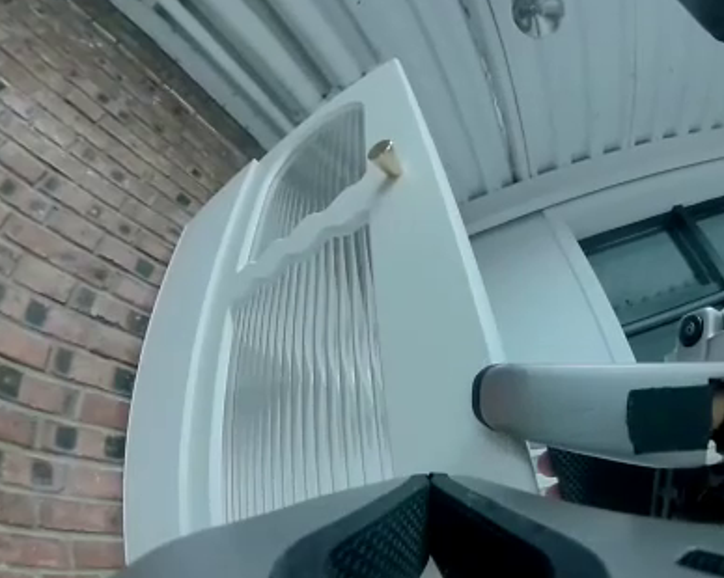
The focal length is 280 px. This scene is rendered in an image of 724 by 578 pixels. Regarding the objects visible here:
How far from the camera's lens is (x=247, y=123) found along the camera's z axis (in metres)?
1.027

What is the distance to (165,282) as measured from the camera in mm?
515

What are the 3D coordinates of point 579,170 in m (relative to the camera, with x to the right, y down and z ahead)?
(1.261, -0.783, 1.370)

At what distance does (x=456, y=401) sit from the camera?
0.117 metres

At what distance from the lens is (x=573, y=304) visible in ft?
3.777

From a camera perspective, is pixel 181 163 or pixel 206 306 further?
pixel 181 163

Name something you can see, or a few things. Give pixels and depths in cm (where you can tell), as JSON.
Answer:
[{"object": "door", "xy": [379, 334]}, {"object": "small brass knob", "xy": [383, 155], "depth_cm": 19.0}]

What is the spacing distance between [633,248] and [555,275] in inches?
30.78

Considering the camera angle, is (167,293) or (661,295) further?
(661,295)

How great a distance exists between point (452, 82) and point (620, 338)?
1.446 meters

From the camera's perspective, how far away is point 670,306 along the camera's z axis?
1035 millimetres

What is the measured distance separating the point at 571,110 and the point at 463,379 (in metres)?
1.814

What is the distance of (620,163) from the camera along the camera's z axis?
123.4 centimetres

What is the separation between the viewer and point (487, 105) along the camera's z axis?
125.0 centimetres

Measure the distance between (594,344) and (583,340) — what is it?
56 mm

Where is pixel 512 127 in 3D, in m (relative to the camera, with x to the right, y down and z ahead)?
(0.761, -0.909, 1.320)

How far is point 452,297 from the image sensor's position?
14.0cm

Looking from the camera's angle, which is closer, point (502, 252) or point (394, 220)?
point (394, 220)
